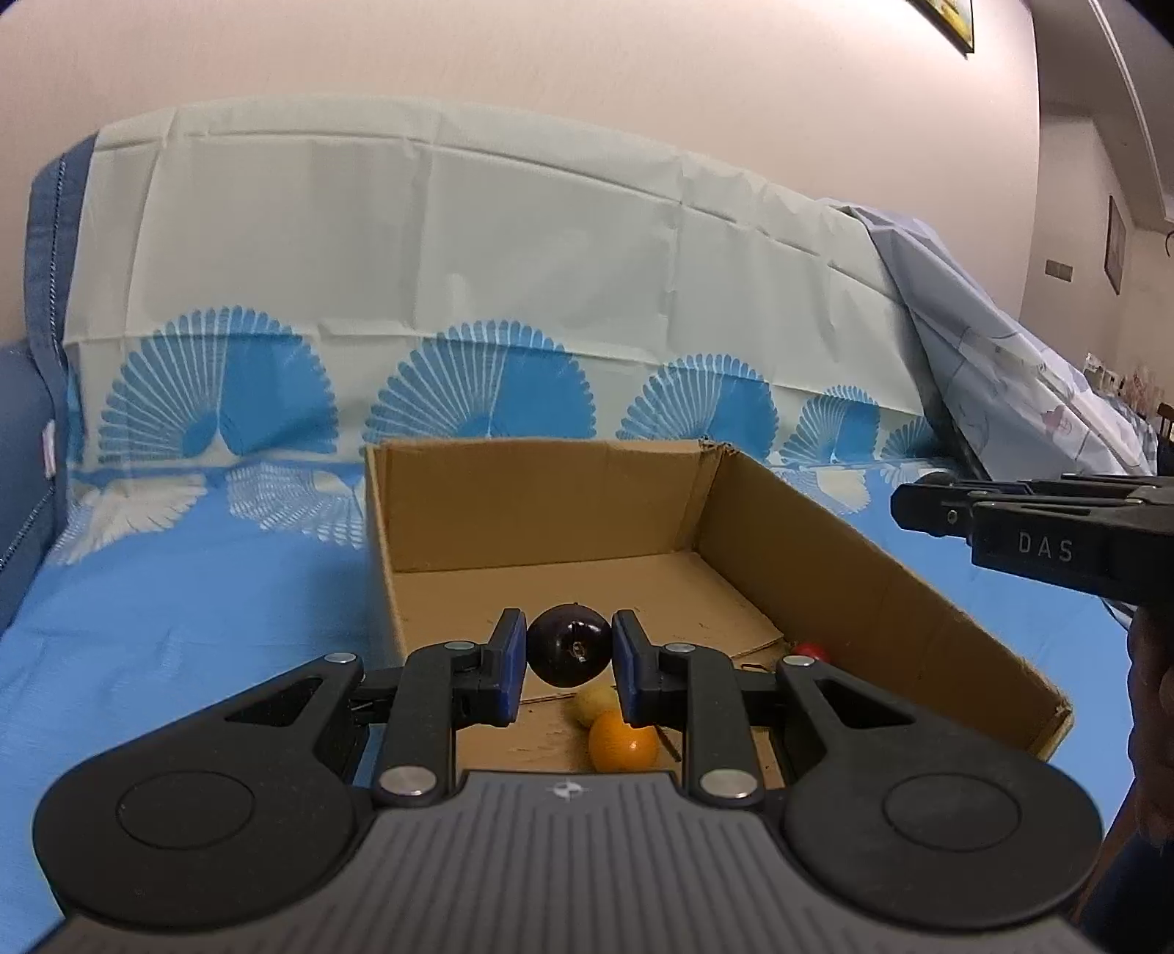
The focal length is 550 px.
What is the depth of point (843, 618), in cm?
32.5
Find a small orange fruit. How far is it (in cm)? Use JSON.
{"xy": [617, 746], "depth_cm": 24.7}
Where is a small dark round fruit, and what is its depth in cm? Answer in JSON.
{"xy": [569, 641], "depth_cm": 13.2}
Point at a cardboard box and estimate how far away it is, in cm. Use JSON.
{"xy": [687, 534], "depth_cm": 46.2}
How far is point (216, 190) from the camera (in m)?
0.404
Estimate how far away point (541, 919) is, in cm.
4.0
